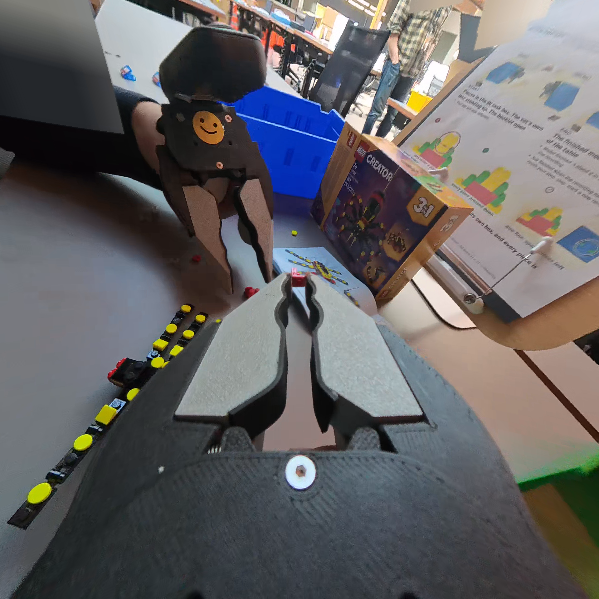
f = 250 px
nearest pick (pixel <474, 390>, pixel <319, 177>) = pixel <474, 390>
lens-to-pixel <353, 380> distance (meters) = 0.073
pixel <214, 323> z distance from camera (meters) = 0.095
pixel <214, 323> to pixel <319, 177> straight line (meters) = 0.405
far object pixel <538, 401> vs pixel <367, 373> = pixel <538, 401>
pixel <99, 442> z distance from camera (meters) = 0.156
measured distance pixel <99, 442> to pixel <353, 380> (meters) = 0.176
